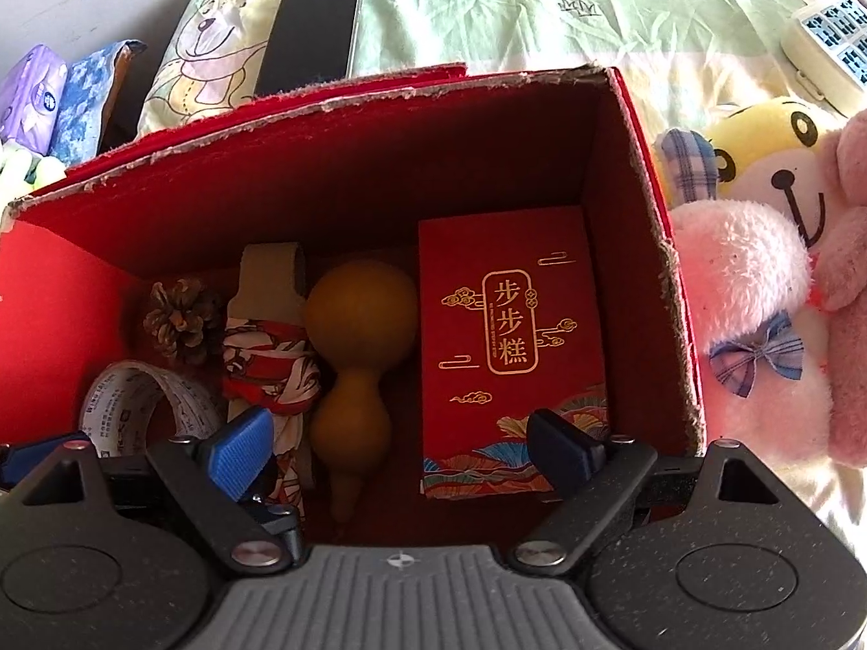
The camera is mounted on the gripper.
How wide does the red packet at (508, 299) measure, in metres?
0.079

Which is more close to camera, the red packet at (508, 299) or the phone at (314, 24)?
red packet

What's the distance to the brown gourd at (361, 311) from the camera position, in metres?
0.215

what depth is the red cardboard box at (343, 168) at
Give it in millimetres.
195

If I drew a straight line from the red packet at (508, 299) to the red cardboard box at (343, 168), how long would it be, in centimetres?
9.1

